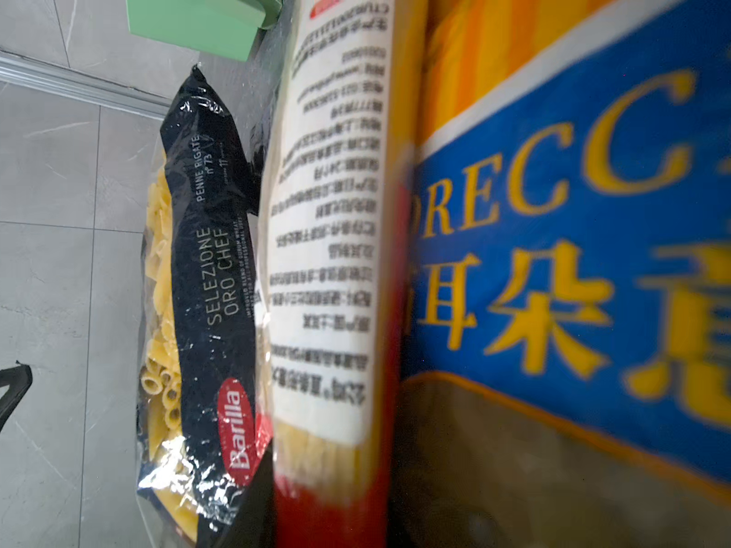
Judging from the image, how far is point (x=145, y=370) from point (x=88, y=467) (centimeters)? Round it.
53
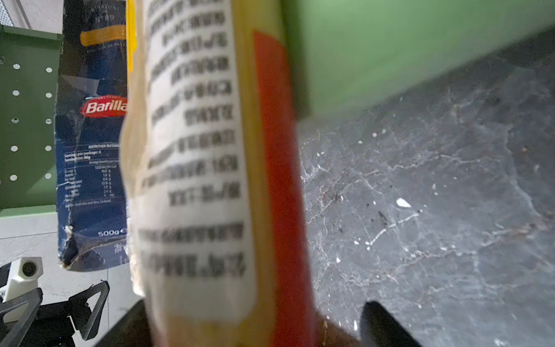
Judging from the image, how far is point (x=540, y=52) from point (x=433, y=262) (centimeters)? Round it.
11
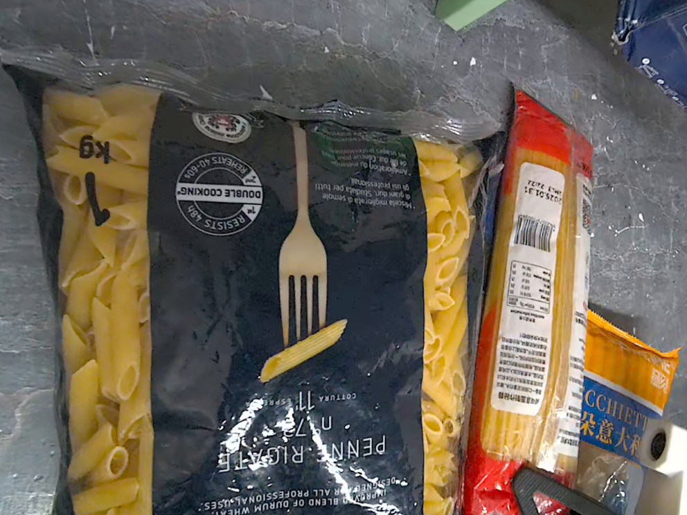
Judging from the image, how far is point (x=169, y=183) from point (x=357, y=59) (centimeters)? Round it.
16
